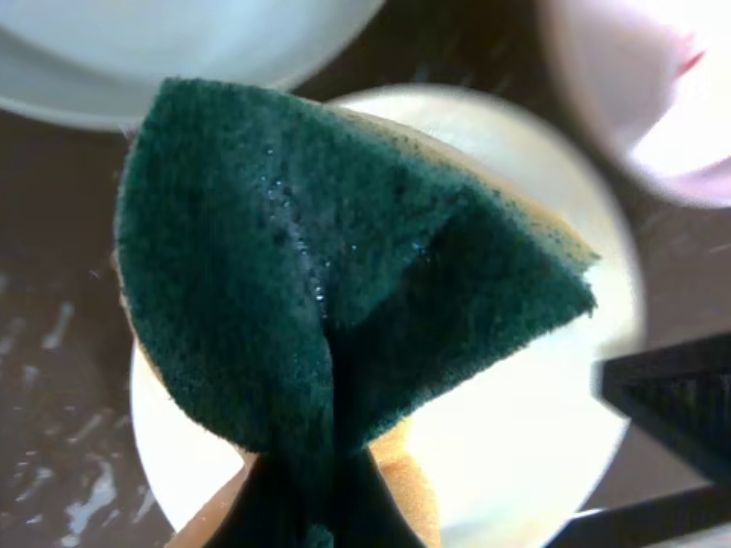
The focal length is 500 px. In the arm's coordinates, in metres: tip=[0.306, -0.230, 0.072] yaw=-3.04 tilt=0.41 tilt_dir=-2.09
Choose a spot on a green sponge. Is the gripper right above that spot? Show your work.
Green sponge: at (343, 274)
Going straight down, the gripper lands at: (261, 341)
Gap right in the picture ≈ 0.002 m
Gap up in the picture ≈ 0.035 m
Picture right, in the arm's axes = (cos(yaw), sin(yaw)) = (cos(-3.04), sin(-3.04)) = (-0.995, -0.101)
Picture up, in the arm's axes = (-sin(yaw), cos(yaw)) = (0.101, -0.995)
Move = gap right * picture right + gap up * picture up = 0.002 * (-0.995, -0.101) + 0.035 * (0.101, -0.995) = (0.002, -0.035) m
New position = tip + move = (0.306, -0.230) + (0.002, -0.035) = (0.308, -0.265) m
Distance to move = sqrt(0.002^2 + (-0.035)^2) = 0.035 m
Lined up (within 0.02 m)? 0.035 >= 0.02, so no
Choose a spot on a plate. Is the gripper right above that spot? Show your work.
Plate: at (517, 436)
Going straight down, the gripper lands at: (261, 341)
Gap right in the picture ≈ 0.105 m
Gap up in the picture ≈ -0.046 m
Picture right, in the arm's axes = (cos(yaw), sin(yaw)) = (cos(-3.04), sin(-3.04)) = (-0.995, -0.101)
Picture up, in the arm's axes = (-sin(yaw), cos(yaw)) = (0.101, -0.995)
Move = gap right * picture right + gap up * picture up = 0.105 * (-0.995, -0.101) + (-0.046) * (0.101, -0.995) = (-0.109, 0.035) m
New position = tip + move = (0.306, -0.230) + (-0.109, 0.035) = (0.197, -0.195) m
Distance to move = sqrt((-0.109)^2 + 0.035^2) = 0.114 m
Lined up (within 0.02 m)? 0.114 >= 0.02, so no
